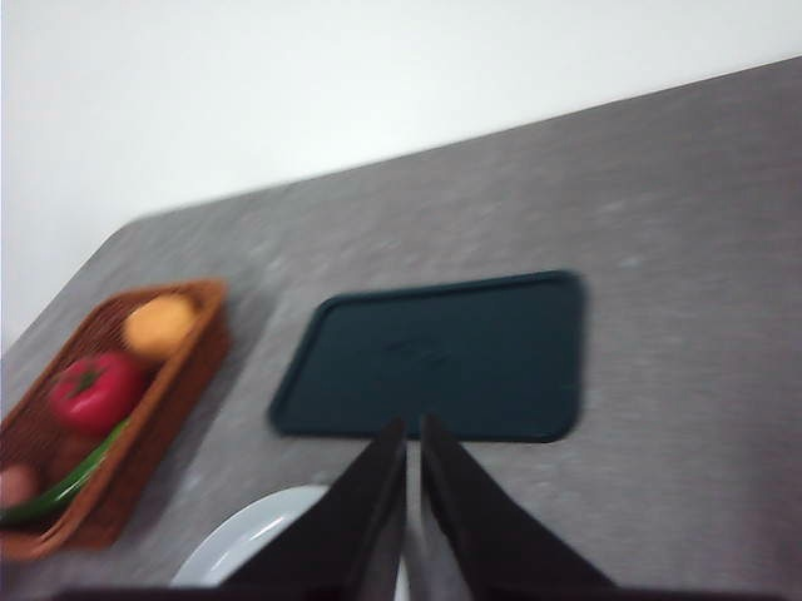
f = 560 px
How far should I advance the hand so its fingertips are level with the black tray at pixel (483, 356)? It's 29.9cm.
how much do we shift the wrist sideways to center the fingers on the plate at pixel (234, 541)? 12.7cm left, roughly.
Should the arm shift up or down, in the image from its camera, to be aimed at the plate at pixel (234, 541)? Down, toward the plate at pixel (234, 541).
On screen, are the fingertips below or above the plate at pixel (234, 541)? The fingertips appear above the plate at pixel (234, 541) in the photo.
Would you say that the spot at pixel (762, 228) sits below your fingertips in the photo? No.
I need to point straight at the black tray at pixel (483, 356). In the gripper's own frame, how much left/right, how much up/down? You'd move 5.7cm right and 13.4cm down.
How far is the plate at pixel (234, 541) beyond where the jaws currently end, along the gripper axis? That'd be 21.4cm.
